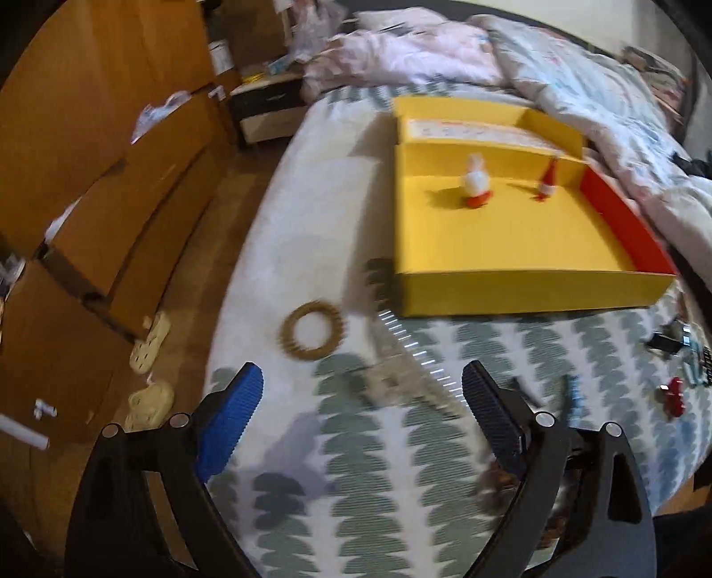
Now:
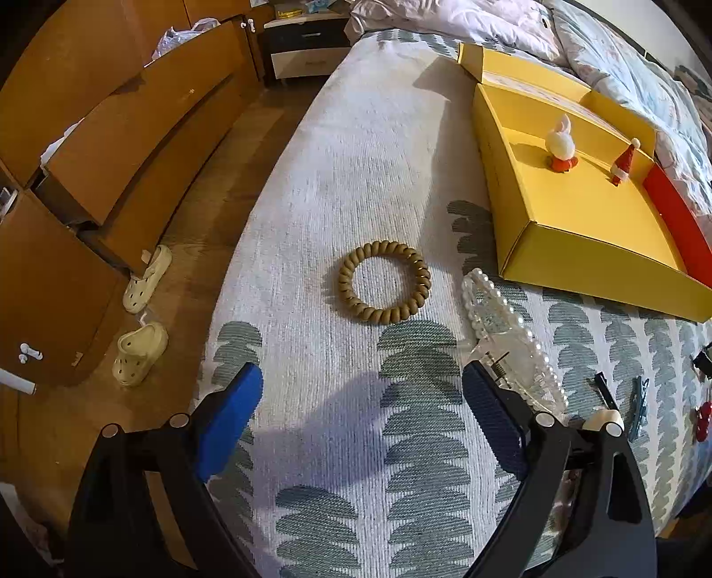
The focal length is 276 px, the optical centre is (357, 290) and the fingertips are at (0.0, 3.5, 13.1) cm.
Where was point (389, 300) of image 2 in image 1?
[320, 342]
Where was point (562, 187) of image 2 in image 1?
[473, 223]
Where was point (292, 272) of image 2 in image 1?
[256, 330]
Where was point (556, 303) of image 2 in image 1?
[464, 325]
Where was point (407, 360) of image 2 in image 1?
[333, 382]
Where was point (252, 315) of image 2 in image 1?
[233, 362]
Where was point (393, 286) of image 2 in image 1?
[322, 332]
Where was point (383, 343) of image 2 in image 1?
[317, 372]
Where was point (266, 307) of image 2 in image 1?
[241, 355]
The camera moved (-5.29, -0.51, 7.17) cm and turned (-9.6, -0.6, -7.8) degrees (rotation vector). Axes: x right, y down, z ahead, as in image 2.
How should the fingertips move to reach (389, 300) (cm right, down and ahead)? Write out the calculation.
Same point in image 1: (320, 342)
Lens distortion: small
Corrected for the turn = (320, 342) rotated by (9.6, 0.6, 7.8) degrees = (320, 290)
Disparity in x = 320 − 389 = -69 px
Pixels from centre = 320 − 357 = -37 px
Depth = (focal length × move right − pixels from centre × move ahead) / disparity = (276 × (-5.29) − (-37) × 7.17) / (-69) = (-1460.04 − (-265.29)) / (-69) = -1194.75 / (-69) = 17.3 cm
Right of the camera = (x − centre x) × depth / focal length = (389 − 357) × 17.3 / 276 = 2.0 cm
Down from the camera = (y − centre y) × depth / focal length = (300 − 290) × 17.3 / 276 = 0.6 cm
From the fingertips = (right, down, depth) − fingertips = (2.0, 0.6, 17.3) − (0.0, 3.5, 13.1) = (2.0, -2.9, 4.2) cm
Between the fingers? no
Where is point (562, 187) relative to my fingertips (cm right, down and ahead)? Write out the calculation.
Same point in image 1: (473, 223)
Lens distortion: too large to triangulate
Depth by eye ≈ 20.7 cm
Right of the camera ≈ 20.7 cm
Down from the camera ≈ -10.4 cm
From the fingertips = (right, down, depth) − fingertips = (20.7, -10.4, 20.7) − (0.0, 3.5, 13.1) = (20.7, -13.9, 7.6) cm
Between the fingers? no
